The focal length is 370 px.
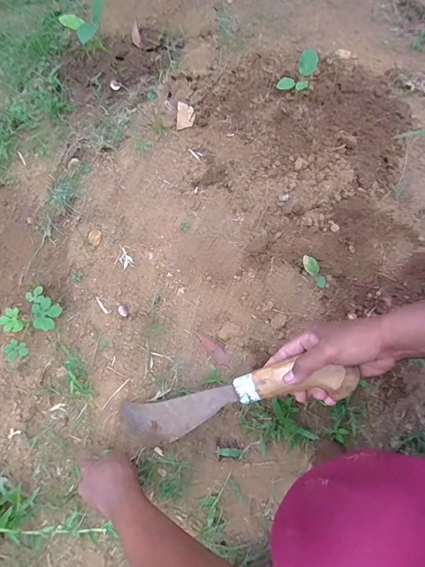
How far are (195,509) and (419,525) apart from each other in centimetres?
43.0

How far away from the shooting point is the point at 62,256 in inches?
25.21

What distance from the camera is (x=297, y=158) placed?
0.685m

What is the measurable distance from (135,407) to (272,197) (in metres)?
0.419

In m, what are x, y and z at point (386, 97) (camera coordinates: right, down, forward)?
(0.361, -0.385, 0.780)

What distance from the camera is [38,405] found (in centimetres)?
59.0

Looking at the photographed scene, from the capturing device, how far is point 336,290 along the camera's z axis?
61.4 cm

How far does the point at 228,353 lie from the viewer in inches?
24.00

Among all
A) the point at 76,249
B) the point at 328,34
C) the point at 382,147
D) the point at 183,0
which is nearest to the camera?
the point at 76,249

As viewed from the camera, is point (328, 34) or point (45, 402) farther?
point (328, 34)

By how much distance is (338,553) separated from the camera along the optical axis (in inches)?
7.90

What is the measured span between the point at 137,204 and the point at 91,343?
0.259 meters

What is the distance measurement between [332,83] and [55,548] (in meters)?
0.983

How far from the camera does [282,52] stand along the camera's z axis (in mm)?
884

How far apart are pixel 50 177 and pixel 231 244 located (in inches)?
15.17

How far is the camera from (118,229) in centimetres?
65.9

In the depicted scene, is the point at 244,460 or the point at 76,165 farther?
the point at 76,165

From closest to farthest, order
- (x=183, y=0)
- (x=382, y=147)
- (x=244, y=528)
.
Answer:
1. (x=244, y=528)
2. (x=382, y=147)
3. (x=183, y=0)

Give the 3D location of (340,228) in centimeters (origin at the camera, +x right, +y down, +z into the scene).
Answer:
(23.1, -9.9, 67.4)

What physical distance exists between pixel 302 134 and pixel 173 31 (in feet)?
1.909

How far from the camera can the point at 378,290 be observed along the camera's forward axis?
0.635 meters

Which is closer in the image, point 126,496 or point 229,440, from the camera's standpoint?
point 126,496

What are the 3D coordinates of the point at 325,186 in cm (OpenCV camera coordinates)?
(20.0, -17.2, 66.3)
